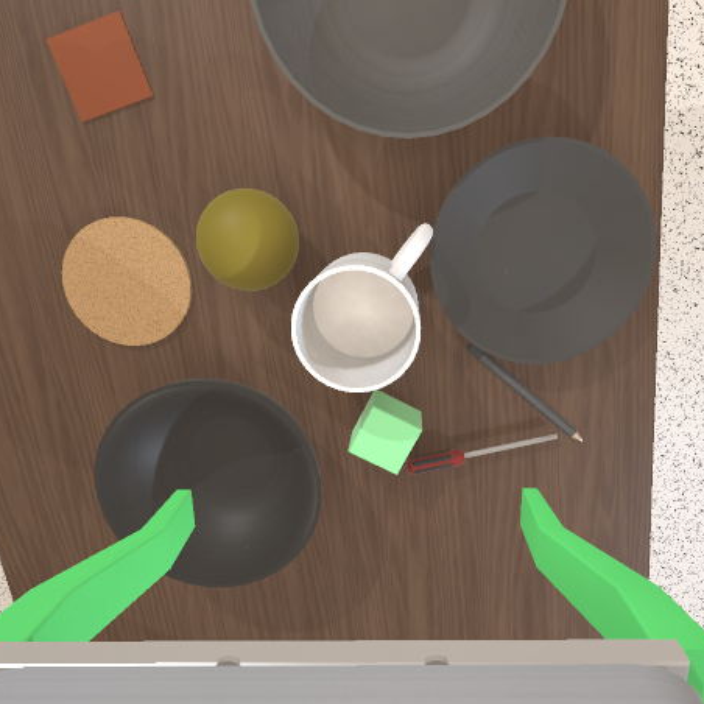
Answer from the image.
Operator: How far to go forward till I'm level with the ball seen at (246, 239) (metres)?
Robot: Roughly 0.228 metres ahead of the tips.
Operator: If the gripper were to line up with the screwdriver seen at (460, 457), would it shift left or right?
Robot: Easy: right.
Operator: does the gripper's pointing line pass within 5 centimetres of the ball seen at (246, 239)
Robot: No.
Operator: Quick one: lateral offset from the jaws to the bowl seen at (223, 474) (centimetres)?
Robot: That's 12.5 centimetres left.
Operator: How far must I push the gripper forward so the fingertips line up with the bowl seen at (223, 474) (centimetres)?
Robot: Close to 29.0 centimetres.
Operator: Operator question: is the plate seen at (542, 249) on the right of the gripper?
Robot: Yes.
